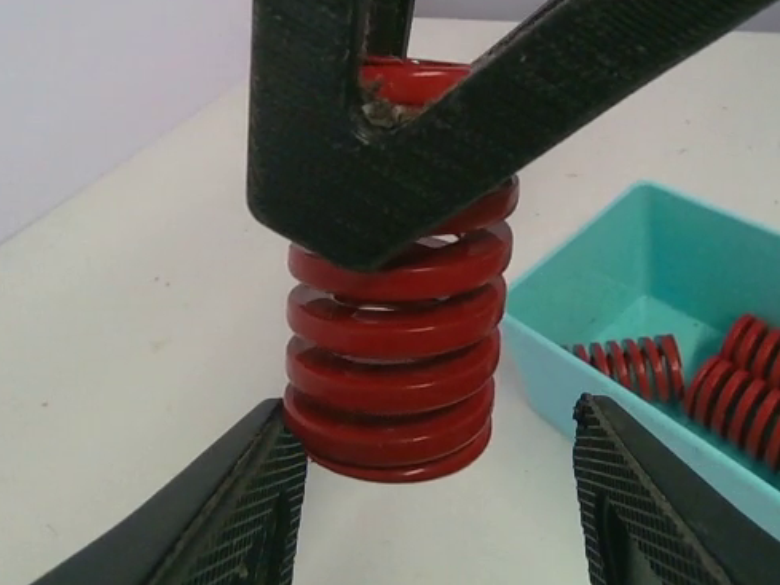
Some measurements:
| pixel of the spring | [399, 345] |
